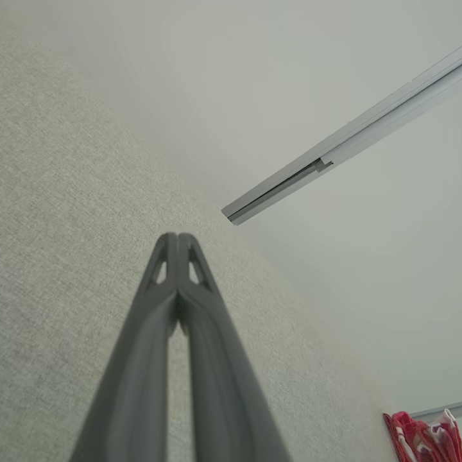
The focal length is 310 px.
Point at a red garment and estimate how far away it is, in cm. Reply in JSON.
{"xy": [427, 443], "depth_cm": 42.6}
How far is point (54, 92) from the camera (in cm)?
29.7
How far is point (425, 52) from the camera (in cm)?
53.9
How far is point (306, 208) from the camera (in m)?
0.747
